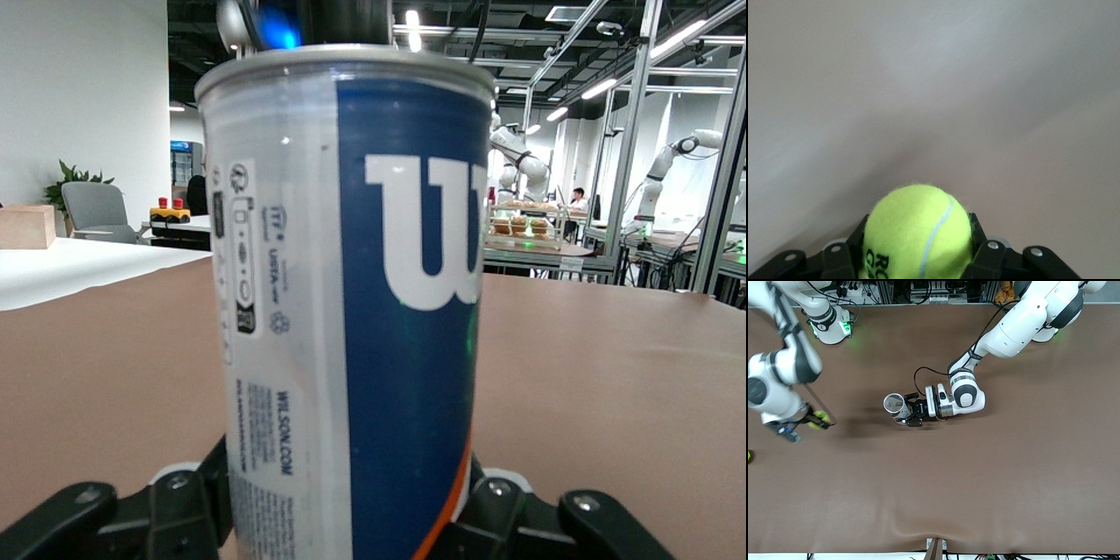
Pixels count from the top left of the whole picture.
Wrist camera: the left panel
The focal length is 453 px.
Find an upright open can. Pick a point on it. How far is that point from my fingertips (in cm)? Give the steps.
Where the fingertips would meet: at (348, 455), depth ~ 16.4 cm
Upright open can: at (350, 303), depth ~ 8.9 cm
Ahead = object depth - fingertip depth = 8.9 - 16.4 = -7.5 cm
Right of the fingertips ~ 0.5 cm
Down from the fingertips ~ -5.9 cm
Straight-line distance = sqrt(ahead**2 + right**2 + down**2) = sqrt((-7.5)**2 + 0.5**2 + (-5.9)**2) = 9.6 cm
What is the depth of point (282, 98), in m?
0.082
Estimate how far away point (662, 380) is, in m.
0.512
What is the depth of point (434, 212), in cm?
8.9
